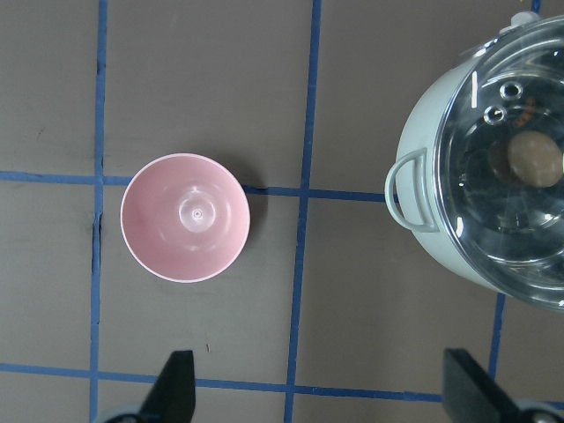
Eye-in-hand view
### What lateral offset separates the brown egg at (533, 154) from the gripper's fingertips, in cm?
Right by 24.0cm

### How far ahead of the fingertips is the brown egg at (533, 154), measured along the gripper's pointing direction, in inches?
10.3in

